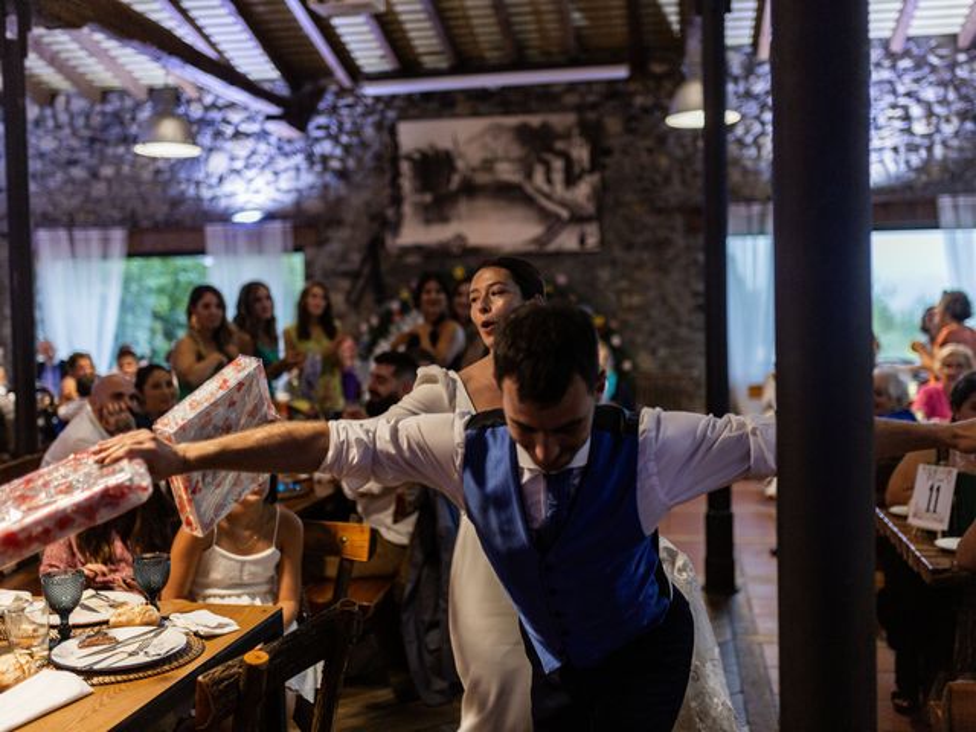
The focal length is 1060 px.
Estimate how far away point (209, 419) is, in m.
1.770
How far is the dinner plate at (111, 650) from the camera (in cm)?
230.7
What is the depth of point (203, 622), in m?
2.533
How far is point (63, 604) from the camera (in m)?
2.410
